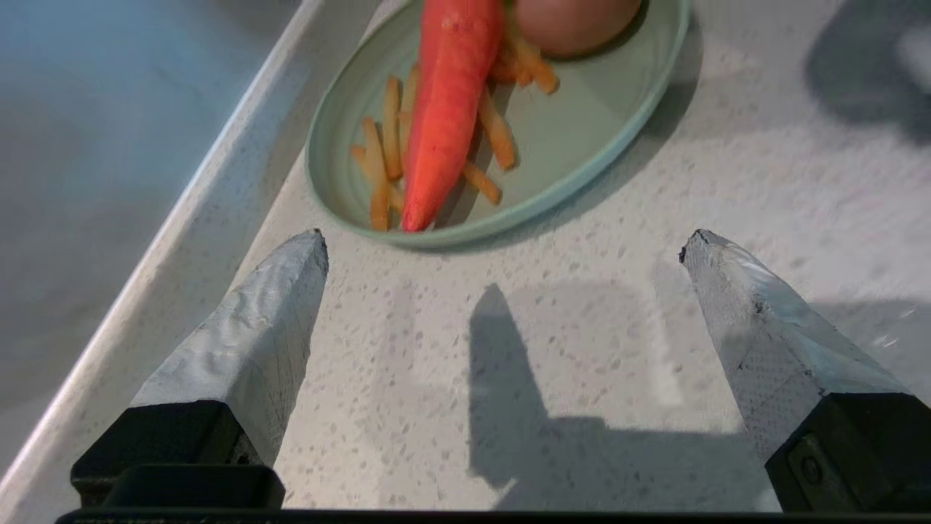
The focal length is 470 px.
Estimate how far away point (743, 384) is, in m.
0.10
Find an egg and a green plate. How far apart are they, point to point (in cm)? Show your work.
Egg: pixel (567, 26), depth: about 21.6 cm
Green plate: pixel (577, 126), depth: about 21.5 cm
Difference in the image plane: about 4.7 cm
Depth difference = 21.6 - 21.5 = 0.1 cm
Distance = sqrt(difference in the image plane^2 + depth difference^2) = sqrt(4.7^2 + 0.1^2) = 4.7 cm
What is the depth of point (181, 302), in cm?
26.2
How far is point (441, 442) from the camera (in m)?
0.17
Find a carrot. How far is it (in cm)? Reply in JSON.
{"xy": [460, 22], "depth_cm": 22.1}
